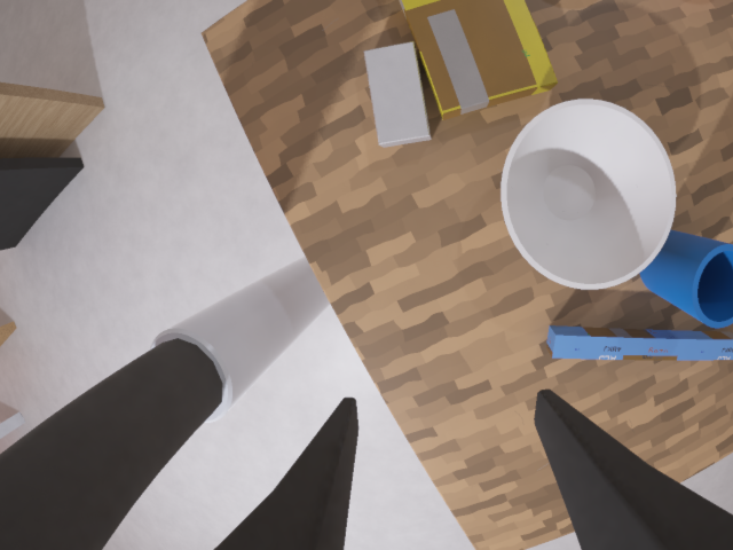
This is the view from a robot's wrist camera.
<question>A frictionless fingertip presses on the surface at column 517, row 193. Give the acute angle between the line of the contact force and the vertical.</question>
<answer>59 deg</answer>
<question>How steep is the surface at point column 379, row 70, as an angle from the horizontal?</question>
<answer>0 deg</answer>
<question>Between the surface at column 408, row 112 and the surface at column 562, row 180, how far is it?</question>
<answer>114 mm</answer>
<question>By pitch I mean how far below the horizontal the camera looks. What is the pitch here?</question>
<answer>74 deg</answer>
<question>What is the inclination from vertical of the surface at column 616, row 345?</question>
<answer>90 deg</answer>
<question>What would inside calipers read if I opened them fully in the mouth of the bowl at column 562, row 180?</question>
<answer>105 mm</answer>
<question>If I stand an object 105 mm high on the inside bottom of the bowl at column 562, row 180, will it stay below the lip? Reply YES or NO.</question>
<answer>NO</answer>
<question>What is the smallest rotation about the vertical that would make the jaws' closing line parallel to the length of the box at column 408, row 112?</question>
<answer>82 deg</answer>
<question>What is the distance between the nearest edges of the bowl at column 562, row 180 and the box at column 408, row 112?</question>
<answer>56 mm</answer>
